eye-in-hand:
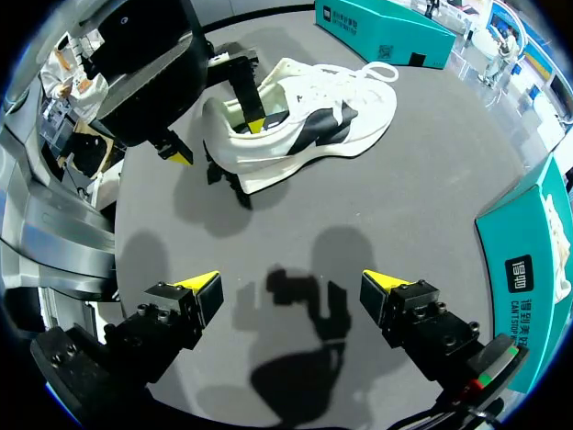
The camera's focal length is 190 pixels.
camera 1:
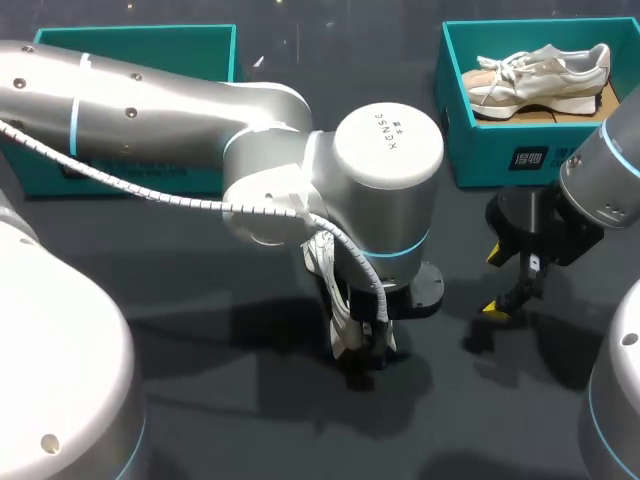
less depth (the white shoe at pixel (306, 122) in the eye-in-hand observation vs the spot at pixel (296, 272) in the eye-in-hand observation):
the white shoe at pixel (306, 122) in the eye-in-hand observation
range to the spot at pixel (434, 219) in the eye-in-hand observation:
8 in
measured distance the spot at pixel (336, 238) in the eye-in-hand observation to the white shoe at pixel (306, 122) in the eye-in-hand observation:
5 in
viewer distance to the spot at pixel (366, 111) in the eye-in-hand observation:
9 in
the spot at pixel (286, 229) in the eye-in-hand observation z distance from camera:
9 in
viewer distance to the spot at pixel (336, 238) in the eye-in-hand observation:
9 in
